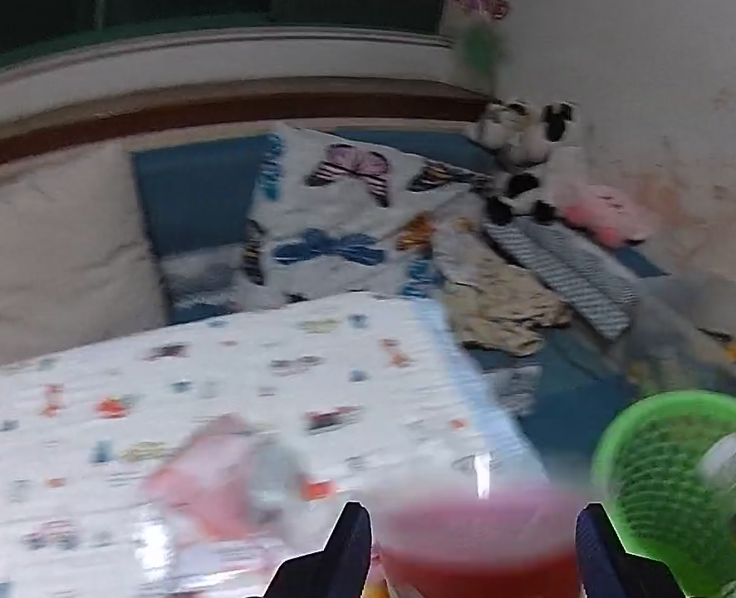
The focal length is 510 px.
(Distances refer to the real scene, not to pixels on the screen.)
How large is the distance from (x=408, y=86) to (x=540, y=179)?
73.7 centimetres

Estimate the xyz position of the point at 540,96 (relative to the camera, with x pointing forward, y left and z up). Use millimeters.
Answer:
(1475, -510, 661)

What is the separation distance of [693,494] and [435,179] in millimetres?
992

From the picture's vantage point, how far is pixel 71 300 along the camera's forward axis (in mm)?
974

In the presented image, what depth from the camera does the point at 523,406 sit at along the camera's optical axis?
886 mm

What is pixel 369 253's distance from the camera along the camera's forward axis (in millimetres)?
1193

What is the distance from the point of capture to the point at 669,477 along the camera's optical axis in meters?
0.47

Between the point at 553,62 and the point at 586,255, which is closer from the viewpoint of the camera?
the point at 586,255

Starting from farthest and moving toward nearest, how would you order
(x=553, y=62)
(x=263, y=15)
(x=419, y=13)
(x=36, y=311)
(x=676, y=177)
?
(x=419, y=13) > (x=263, y=15) > (x=553, y=62) > (x=676, y=177) > (x=36, y=311)

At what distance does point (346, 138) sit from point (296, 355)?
956mm

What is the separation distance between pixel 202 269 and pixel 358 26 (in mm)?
1256

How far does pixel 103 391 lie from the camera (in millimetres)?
465

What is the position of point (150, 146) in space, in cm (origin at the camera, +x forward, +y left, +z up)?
(126.8, 60.0, 42.7)

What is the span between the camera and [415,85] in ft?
5.86

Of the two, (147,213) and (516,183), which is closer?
(147,213)

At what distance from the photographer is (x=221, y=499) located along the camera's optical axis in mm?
312

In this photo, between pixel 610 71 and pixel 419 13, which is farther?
pixel 419 13

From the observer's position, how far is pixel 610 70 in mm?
1188

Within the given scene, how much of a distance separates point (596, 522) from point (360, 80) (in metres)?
1.92

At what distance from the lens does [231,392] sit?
47.2 cm

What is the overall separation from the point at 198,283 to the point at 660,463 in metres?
1.08

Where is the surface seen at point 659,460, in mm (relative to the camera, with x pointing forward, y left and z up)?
(455, -305, -165)

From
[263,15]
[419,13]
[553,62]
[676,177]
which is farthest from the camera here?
[419,13]
